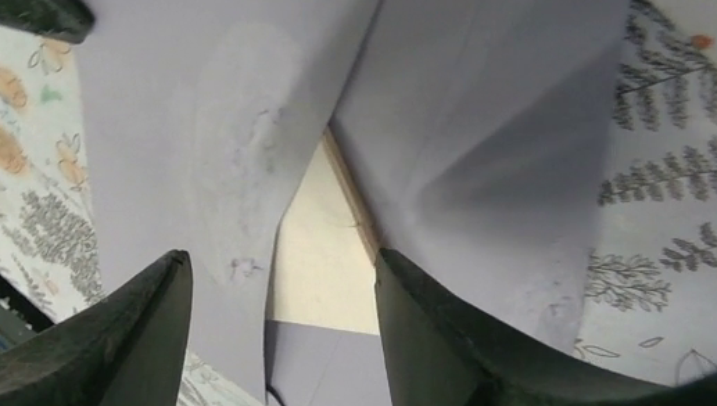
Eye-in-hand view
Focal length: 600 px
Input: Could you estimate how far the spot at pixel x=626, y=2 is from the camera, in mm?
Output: That's 111 millimeters.
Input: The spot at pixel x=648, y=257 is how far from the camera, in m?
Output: Close to 0.141 meters.
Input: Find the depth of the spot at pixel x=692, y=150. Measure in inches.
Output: The spot at pixel x=692, y=150 sits about 4.8 inches away.
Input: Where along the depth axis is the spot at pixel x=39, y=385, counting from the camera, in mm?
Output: I'd estimate 62 millimeters.
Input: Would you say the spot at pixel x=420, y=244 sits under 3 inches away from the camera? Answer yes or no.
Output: No
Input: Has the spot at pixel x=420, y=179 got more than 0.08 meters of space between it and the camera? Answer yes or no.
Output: Yes
